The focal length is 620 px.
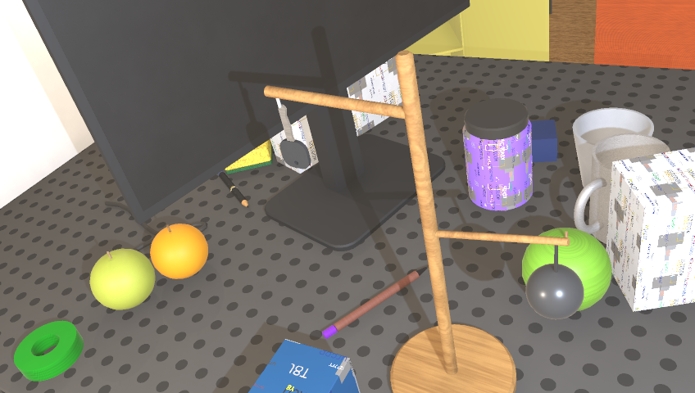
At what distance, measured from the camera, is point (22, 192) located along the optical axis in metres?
1.033

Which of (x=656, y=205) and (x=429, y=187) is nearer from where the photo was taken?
(x=429, y=187)

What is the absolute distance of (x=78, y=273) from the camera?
32.55 inches

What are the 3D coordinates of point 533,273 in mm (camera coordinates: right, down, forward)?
(133, 56, 444)

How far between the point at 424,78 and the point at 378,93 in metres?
0.156

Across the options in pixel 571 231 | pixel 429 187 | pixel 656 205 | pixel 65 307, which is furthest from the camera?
pixel 65 307

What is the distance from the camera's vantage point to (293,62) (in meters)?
0.701

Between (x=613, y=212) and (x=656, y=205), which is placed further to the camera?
(x=613, y=212)

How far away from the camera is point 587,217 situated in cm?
72.1

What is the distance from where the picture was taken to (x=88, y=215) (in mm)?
937

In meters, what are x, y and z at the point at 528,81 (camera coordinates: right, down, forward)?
(0.293, -0.187, 1.001)

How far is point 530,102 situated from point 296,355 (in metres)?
0.590

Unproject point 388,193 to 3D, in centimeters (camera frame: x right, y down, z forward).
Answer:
(5.5, -0.4, 81.6)

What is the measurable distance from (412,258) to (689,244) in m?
0.288

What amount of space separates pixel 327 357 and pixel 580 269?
0.246 meters

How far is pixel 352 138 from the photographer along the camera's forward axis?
828 mm

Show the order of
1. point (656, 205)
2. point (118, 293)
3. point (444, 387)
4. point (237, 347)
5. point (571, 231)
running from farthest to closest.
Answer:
point (118, 293) > point (237, 347) > point (571, 231) > point (444, 387) > point (656, 205)

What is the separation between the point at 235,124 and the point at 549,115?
484 millimetres

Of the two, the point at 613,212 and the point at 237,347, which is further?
the point at 237,347

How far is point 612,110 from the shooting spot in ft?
2.442

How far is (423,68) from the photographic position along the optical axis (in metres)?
1.113

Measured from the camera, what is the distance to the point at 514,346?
0.597 m

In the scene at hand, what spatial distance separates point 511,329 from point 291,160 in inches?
11.21
